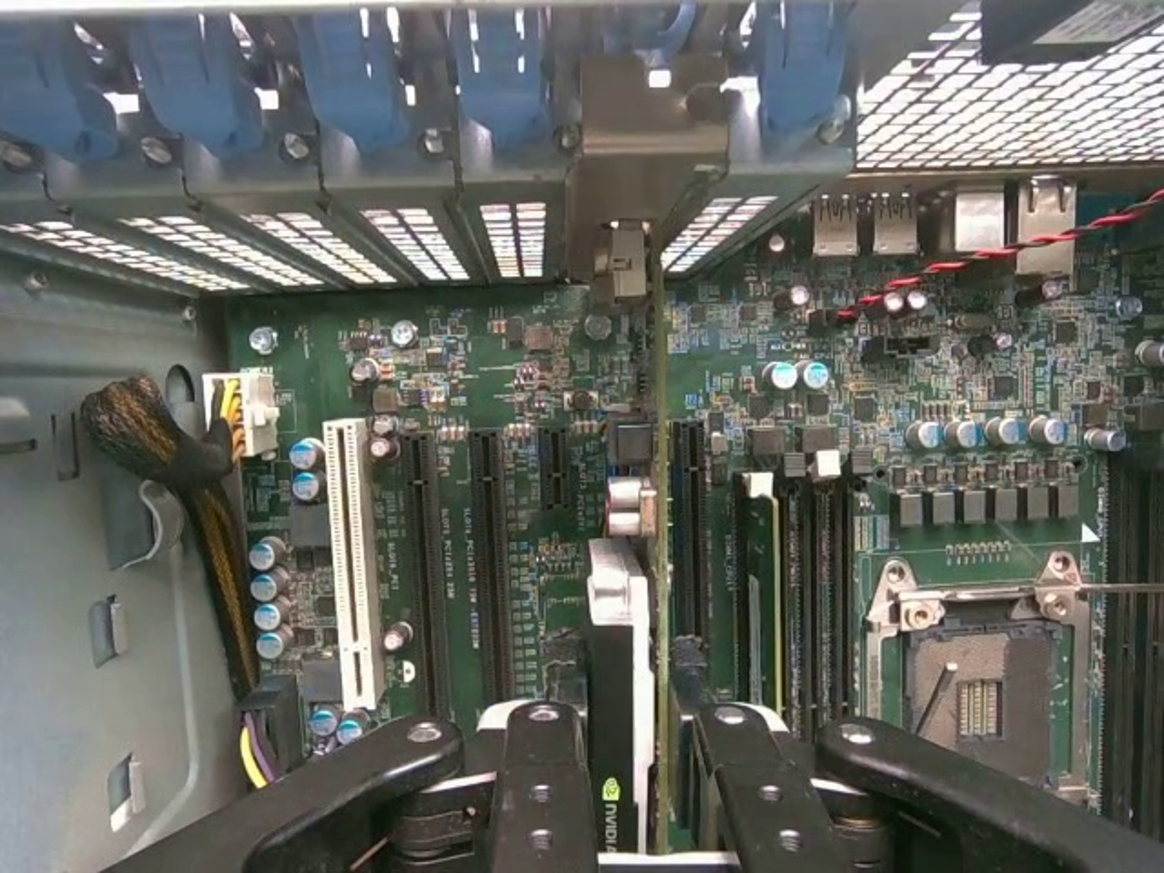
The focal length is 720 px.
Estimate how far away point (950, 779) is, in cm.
8.9
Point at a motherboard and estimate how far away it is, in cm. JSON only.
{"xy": [473, 364], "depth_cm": 21.8}
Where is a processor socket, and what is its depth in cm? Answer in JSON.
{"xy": [983, 672], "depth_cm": 23.2}
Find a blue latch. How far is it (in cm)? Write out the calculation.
Pixel: (346, 73)
Edges: (307, 91), (396, 71)
Size in the image = sqrt((396 - 307)^2 + (91 - 71)^2) = 91 px
Actual size ≈ 1.2 cm
Depth = focal length * actual size / size in the image = 720 * 1.2 / 91 = 9.5 cm
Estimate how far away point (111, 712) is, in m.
0.161
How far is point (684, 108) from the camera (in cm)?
10.6
